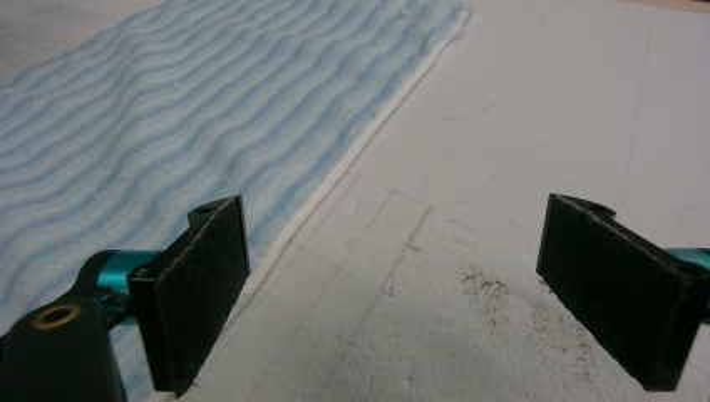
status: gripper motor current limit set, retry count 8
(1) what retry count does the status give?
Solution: 8
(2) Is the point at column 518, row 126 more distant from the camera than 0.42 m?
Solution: No.
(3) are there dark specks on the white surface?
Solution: Yes, between the jaws
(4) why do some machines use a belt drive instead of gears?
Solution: Belts run quieter, absorb shock and don't need lubrication.
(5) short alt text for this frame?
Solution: Open gripper over a marked white surface and cloth
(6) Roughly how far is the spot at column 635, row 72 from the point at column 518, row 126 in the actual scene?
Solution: 0.096 m or so.
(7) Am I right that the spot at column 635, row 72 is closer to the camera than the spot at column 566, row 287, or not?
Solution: No.
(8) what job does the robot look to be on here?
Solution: It may be about to handle the cloth, though the open jaws aren't holding anything yet.
